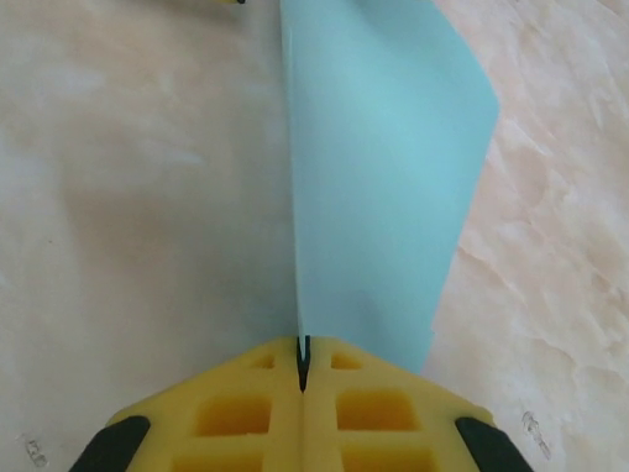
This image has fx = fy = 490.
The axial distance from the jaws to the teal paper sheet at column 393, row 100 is 9 cm.
